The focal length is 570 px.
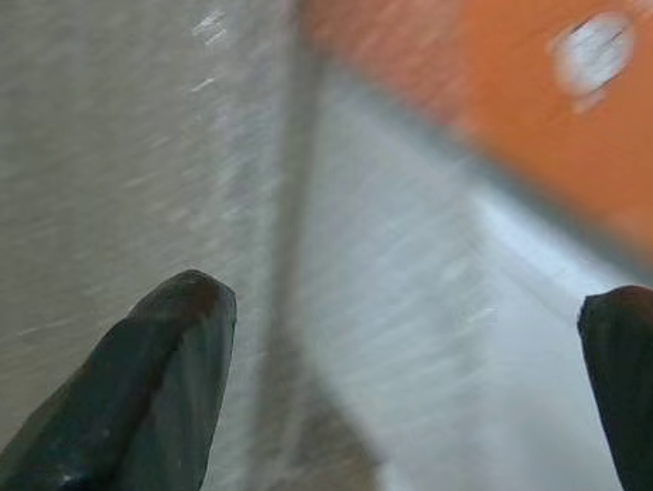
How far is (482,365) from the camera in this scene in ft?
0.655

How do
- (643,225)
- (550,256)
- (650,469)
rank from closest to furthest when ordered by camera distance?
(650,469) < (643,225) < (550,256)

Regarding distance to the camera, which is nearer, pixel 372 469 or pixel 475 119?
pixel 475 119

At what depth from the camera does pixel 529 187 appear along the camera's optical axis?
16.8cm

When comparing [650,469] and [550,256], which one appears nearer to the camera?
[650,469]

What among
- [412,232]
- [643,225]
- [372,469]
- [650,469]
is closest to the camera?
[650,469]

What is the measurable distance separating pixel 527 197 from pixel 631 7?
5.6 cm

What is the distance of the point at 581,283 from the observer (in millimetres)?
162

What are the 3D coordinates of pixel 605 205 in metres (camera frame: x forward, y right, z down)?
(0.150, 0.074, -0.010)

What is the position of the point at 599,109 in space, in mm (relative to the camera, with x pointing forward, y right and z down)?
(144, 69, -34)

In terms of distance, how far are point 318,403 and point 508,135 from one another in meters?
0.184

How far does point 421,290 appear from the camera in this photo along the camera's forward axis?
212 mm

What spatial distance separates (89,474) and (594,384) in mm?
78

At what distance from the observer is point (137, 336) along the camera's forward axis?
0.233 ft

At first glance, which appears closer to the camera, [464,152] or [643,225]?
[643,225]

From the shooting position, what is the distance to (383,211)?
21.7 centimetres

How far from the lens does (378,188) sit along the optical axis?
216mm

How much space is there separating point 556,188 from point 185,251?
0.138 metres

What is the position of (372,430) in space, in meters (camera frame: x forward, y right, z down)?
(0.271, 0.022, 0.089)

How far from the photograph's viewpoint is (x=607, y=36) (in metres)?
0.139

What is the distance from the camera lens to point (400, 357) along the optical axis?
0.767ft

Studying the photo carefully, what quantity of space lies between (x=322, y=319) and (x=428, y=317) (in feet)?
0.228

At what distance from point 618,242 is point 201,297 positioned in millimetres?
116
